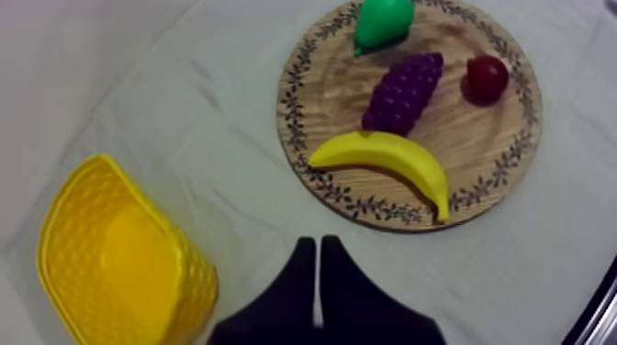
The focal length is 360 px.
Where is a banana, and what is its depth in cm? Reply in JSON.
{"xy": [363, 148], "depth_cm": 36.6}
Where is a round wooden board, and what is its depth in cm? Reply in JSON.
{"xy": [480, 140], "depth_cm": 37.1}
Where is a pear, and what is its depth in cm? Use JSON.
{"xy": [375, 19], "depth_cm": 39.0}
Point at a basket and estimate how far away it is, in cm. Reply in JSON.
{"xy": [127, 275], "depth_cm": 43.7}
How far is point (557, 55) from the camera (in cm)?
37.1
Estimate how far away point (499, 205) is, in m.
0.35
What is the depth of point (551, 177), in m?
0.34
